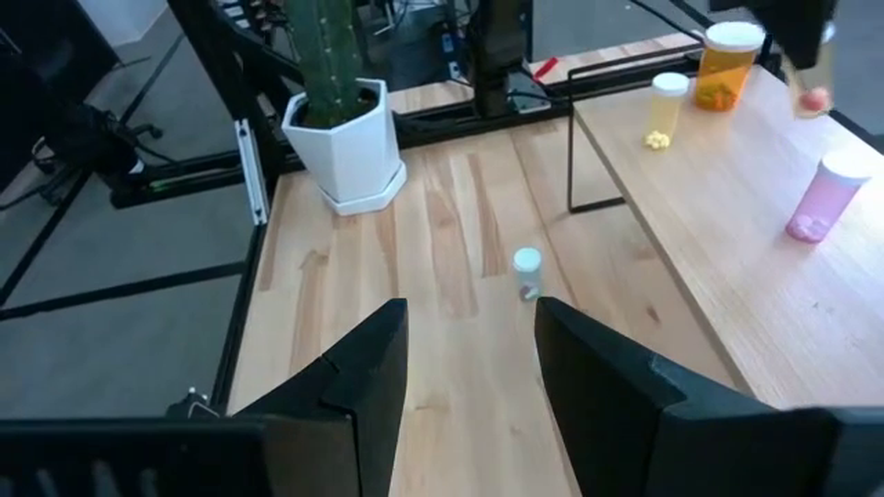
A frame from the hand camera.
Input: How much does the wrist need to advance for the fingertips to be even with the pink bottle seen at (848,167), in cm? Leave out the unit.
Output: 17
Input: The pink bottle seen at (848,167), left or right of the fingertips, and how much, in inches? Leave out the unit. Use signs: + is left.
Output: -9
